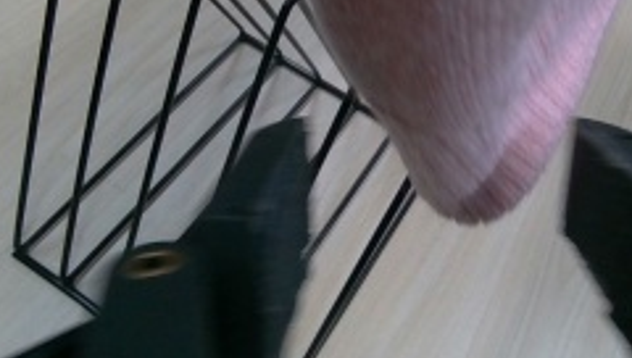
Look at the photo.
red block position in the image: No red block in view
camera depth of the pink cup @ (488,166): Pink cup not found
